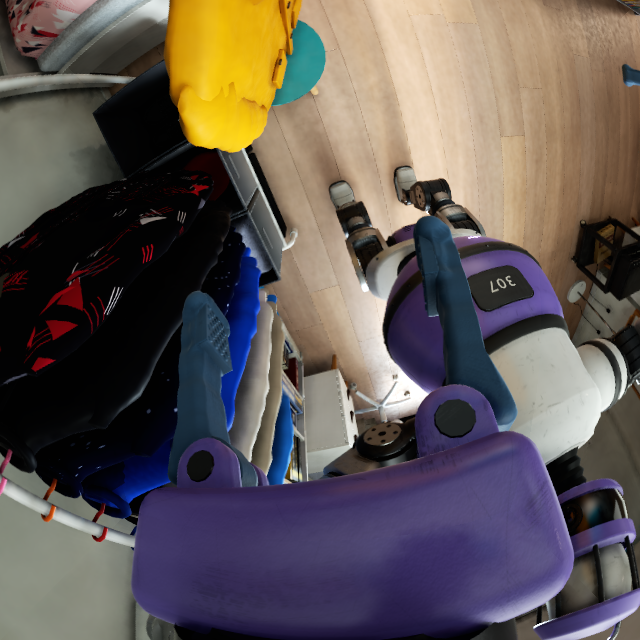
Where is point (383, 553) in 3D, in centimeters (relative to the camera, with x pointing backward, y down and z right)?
(-3.0, 3.4, 0.9)

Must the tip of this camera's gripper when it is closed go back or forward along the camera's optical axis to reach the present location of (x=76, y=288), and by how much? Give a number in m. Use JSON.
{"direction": "forward", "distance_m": 0.087}

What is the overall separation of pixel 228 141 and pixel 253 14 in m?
0.186

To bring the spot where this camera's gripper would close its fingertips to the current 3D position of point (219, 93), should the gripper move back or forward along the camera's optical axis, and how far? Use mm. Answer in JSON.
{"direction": "forward", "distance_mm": 84}

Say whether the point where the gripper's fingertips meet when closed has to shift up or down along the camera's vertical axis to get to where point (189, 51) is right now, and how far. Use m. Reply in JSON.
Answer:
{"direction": "up", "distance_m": 0.224}

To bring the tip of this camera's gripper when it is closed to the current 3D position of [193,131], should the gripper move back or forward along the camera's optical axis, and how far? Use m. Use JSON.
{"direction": "forward", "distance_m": 0.100}

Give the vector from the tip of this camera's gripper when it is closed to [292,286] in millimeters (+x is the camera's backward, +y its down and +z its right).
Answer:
(-1541, -180, -161)

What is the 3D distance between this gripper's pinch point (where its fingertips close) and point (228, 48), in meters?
0.260

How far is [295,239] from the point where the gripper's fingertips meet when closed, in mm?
1408

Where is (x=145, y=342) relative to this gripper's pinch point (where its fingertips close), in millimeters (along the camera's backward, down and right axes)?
(-156, 48, -204)

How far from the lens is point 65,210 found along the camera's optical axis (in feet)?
1.342

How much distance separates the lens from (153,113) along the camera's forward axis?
769 mm

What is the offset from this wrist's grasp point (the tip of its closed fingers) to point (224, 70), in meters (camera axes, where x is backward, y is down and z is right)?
(-0.064, -0.236, -0.095)

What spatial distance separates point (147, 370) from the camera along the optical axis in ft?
0.904

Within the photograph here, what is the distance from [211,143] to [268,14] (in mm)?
222

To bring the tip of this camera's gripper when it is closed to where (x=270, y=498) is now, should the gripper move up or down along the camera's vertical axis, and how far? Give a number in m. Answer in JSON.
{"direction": "down", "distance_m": 0.053}

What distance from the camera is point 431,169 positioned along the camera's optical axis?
1.237 meters

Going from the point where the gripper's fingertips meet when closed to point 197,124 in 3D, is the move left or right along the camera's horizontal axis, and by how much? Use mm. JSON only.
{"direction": "left", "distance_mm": 126}

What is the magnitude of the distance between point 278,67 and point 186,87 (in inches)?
15.40

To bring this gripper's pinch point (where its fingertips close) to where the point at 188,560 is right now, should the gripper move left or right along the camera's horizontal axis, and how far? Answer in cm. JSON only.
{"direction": "left", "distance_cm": 2.0}
